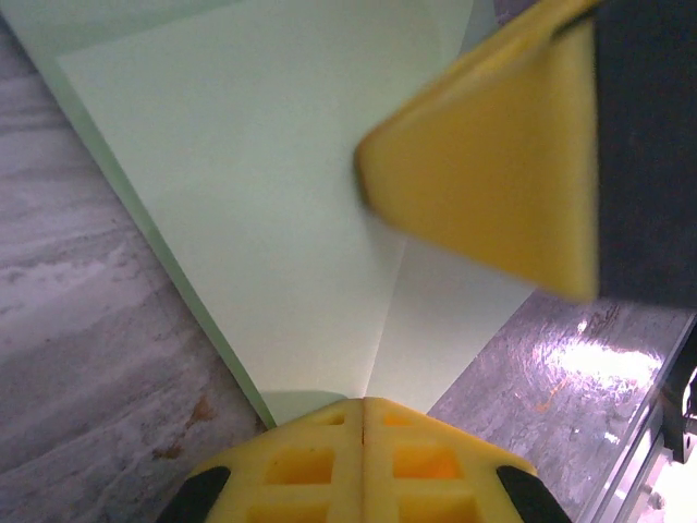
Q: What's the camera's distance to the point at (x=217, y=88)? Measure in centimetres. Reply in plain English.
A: The estimated depth of the point at (x=217, y=88) from the camera is 6.5 cm.
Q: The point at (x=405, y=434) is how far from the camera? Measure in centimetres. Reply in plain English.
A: In camera coordinates, the point at (x=405, y=434) has a depth of 7.3 cm.
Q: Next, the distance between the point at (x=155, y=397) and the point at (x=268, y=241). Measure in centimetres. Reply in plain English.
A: The 3D distance between the point at (x=155, y=397) and the point at (x=268, y=241) comes to 3.1 cm.
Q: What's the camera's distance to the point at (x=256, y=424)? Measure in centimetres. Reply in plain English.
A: The distance from the camera to the point at (x=256, y=424) is 7.9 cm.
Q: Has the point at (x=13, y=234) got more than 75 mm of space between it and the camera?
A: No
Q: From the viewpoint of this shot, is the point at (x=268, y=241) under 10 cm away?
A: Yes
